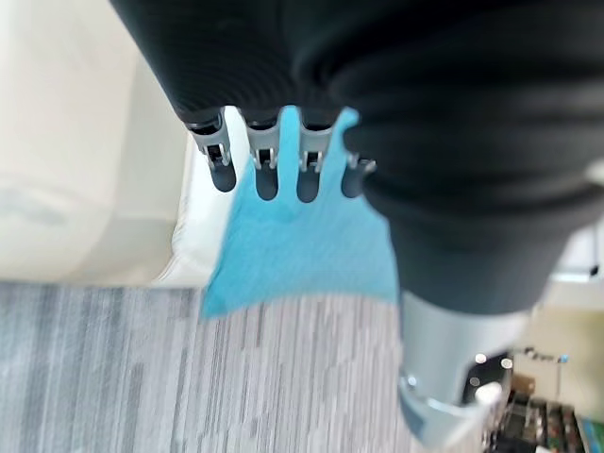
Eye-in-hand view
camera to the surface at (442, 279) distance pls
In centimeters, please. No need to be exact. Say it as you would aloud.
six centimetres
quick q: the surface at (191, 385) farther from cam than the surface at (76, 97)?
yep
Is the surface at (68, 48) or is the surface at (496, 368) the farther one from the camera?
the surface at (68, 48)
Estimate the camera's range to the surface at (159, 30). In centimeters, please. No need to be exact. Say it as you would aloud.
six centimetres
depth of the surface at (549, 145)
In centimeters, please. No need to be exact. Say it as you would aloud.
five centimetres
